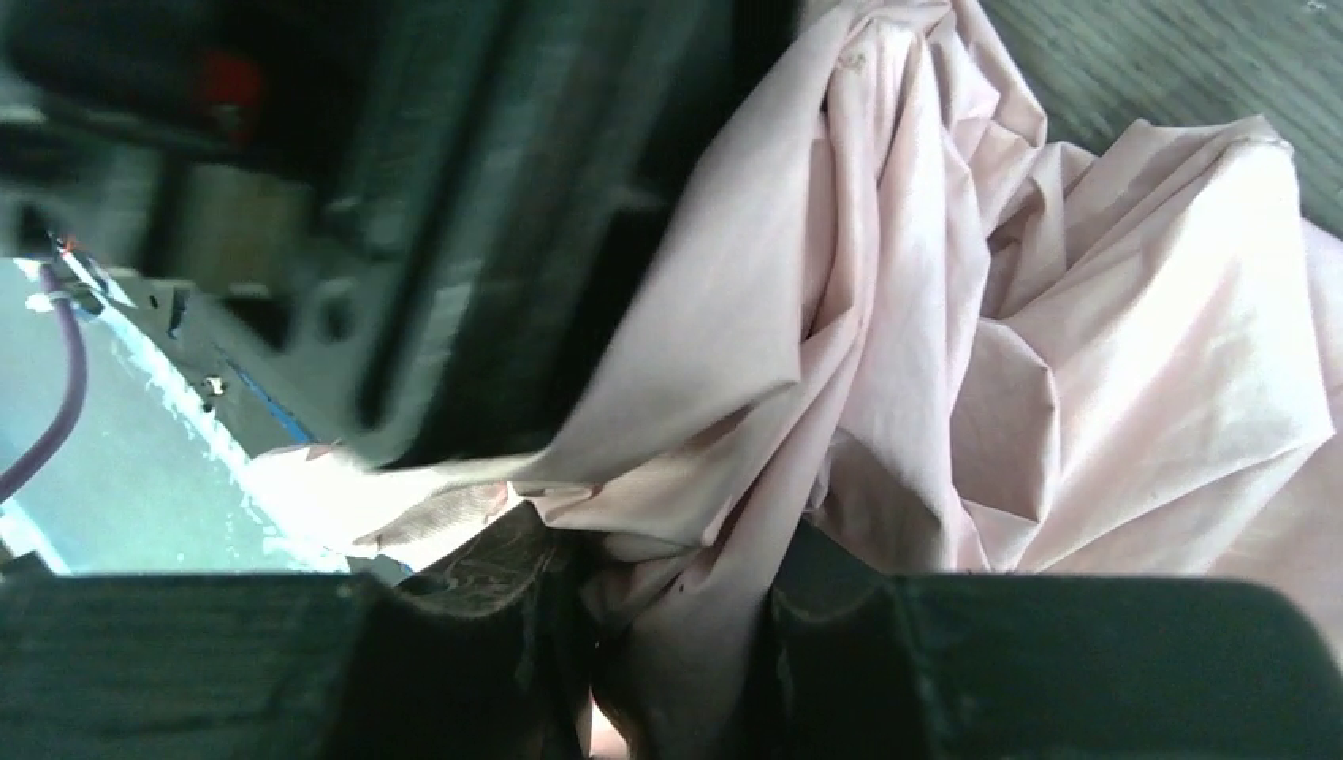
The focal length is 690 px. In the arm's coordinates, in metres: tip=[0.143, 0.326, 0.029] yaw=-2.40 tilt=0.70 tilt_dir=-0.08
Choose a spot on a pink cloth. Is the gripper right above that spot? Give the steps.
Pink cloth: pixel (971, 349)
Going straight down, the gripper lands at: (705, 423)
Error right in the picture ≈ 0.058 m
Error up in the picture ≈ 0.037 m
Picture right, in the arm's axes = (cos(yaw), sin(yaw)) = (cos(-2.40), sin(-2.40)) = (-0.737, -0.675)
Picture up, in the arm's axes = (-sin(yaw), cos(yaw)) = (0.675, -0.737)
Move = error right × picture right + error up × picture up = 0.058 × (-0.737, -0.675) + 0.037 × (0.675, -0.737) = (-0.018, -0.066) m
Target = tip + move = (0.143, 0.326) + (-0.018, -0.066) = (0.125, 0.260) m
Distance to move = √((-0.018)² + (-0.066)²) = 0.068 m
Lined up (within 0.02 m)? 0.068 ≥ 0.02, so no
